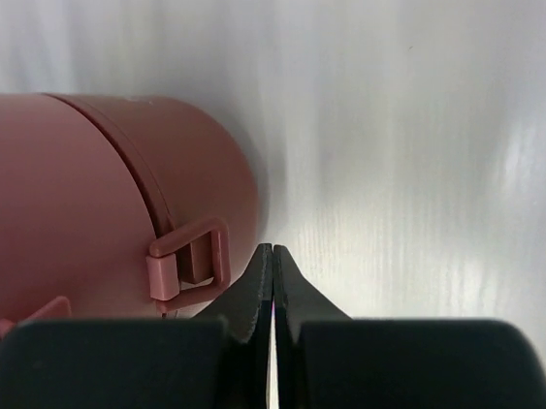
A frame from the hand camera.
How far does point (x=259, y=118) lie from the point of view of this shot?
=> about 0.233 metres
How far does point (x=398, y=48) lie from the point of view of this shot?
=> about 0.188 metres
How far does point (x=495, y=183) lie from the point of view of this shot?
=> about 0.183 metres
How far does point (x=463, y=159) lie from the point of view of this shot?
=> about 0.187 metres
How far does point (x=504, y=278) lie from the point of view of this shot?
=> about 0.191 metres
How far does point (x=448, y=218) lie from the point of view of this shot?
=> about 0.197 metres
